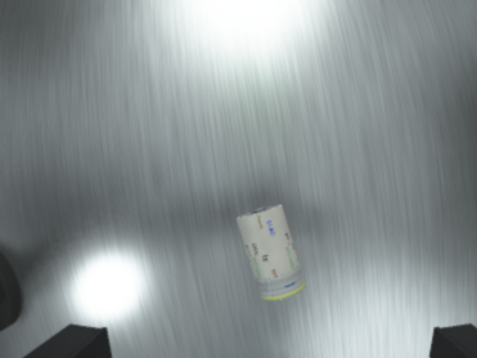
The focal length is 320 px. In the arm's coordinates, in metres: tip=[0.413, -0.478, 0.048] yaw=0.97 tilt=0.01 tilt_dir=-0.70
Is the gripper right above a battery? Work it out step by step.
Battery: at (271, 253)
Spot straight below the gripper: (270, 263)
Gap right in the picture ≈ 0.001 m
Gap up in the picture ≈ 0.007 m
Picture right, in the arm's axes = (cos(yaw), sin(yaw)) = (cos(0.97), sin(0.97)) = (0.565, 0.825)
Picture up, in the arm's axes = (-sin(yaw), cos(yaw)) = (-0.825, 0.565)
Move = gap right · picture right + gap up · picture up = 0.001 · (0.565, 0.825) + 0.007 · (-0.825, 0.565) = (-0.005, 0.005) m
Target = tip + move = (0.413, -0.478) + (-0.005, 0.005) = (0.408, -0.473) m
Length of the move = √((-0.005)² + 0.005²) = 0.007 m
Lined up (within 0.02 m)? 0.007 < 0.02, so yes
